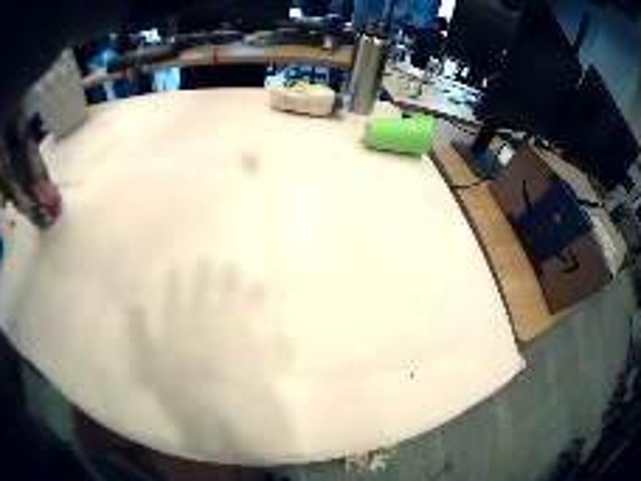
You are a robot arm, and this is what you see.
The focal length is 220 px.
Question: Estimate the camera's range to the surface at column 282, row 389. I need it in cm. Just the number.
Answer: 18.4

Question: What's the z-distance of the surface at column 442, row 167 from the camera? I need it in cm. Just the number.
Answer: 49.0

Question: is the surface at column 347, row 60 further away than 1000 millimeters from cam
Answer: no

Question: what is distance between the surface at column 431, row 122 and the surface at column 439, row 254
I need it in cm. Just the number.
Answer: 26.0

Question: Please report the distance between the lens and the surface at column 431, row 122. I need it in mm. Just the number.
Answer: 356

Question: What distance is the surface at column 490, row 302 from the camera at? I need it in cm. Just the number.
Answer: 26.1

